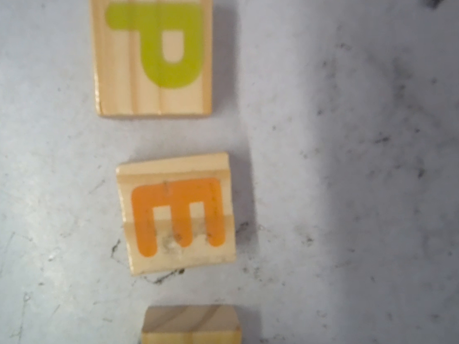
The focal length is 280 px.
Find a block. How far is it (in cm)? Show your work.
Location: (150, 10)
Endpoints: (92, 45), (211, 44)
Size in the image = √((211 − 92)² + (45 − 44)²) = 119 px
Actual size ≈ 2.9 cm
Distance = focal length × actual size / size in the image = 280 × 2.9 / 119 = 6.8 cm
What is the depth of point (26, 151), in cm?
8.5
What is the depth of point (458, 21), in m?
0.081
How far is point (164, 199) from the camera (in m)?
0.074
